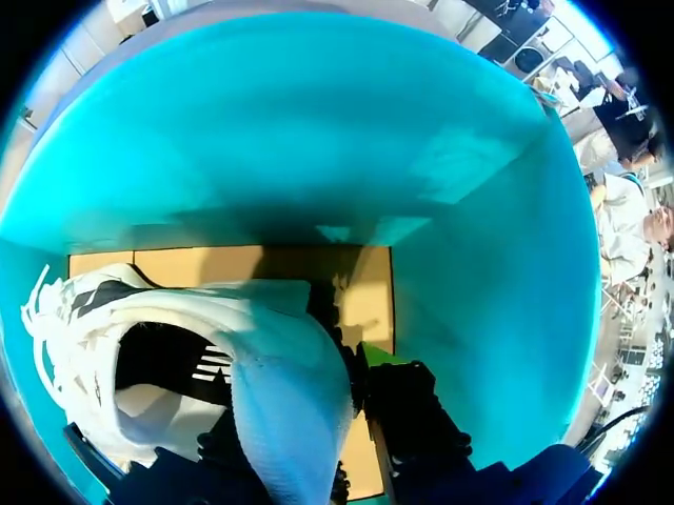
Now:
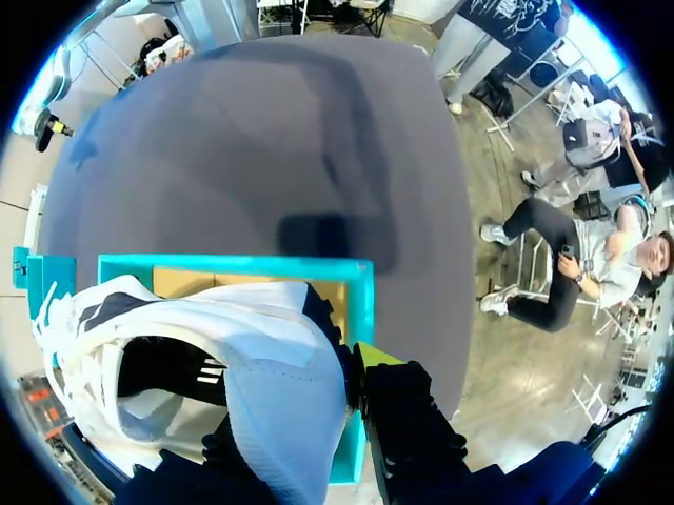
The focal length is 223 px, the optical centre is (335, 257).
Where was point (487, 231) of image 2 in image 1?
hidden
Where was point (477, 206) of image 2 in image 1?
hidden
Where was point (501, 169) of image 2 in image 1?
hidden
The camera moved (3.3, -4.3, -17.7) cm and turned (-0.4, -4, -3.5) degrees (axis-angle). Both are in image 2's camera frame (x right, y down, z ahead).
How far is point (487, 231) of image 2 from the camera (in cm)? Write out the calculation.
Match in image 1: hidden, so can't triangulate
Depth ≈ 113.6 cm
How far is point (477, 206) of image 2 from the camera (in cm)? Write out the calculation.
Match in image 1: hidden, so can't triangulate
Depth ≈ 118.0 cm
